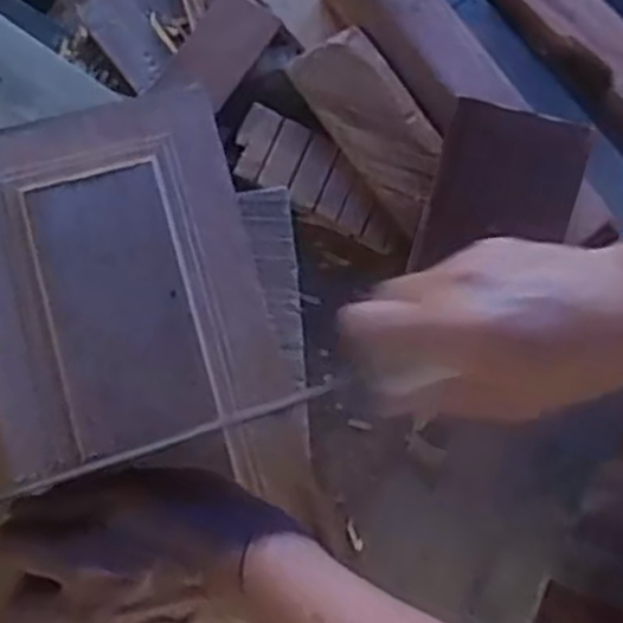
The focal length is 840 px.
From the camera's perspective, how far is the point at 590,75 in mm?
523

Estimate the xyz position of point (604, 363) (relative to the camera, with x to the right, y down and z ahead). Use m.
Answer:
(0.114, 0.019, 0.349)

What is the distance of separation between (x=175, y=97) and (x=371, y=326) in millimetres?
170

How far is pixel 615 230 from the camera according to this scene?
20.59 inches

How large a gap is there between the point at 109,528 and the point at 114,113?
206mm

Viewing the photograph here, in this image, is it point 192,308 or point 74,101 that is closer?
point 192,308

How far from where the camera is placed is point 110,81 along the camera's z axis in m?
0.52

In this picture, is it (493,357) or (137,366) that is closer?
(493,357)

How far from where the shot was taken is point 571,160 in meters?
0.49

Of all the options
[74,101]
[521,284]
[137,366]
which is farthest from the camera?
[74,101]

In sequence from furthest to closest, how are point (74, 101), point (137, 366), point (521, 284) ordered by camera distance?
point (74, 101)
point (137, 366)
point (521, 284)

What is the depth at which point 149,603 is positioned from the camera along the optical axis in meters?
0.37

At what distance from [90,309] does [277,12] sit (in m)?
0.24

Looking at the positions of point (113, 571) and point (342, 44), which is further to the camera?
point (342, 44)

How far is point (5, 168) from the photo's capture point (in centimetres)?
41.0

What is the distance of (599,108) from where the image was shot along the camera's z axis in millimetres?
529

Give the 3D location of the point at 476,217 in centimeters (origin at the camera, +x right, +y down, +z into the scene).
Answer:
(9.5, -5.5, 49.6)

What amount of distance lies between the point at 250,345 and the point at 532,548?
0.733 feet

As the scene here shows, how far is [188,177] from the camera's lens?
0.43m

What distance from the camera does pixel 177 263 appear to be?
417mm

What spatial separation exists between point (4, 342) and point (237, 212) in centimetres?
13.6

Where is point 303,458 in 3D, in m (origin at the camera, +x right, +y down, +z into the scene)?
(-0.005, 0.073, 0.432)

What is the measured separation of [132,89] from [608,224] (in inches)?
11.94
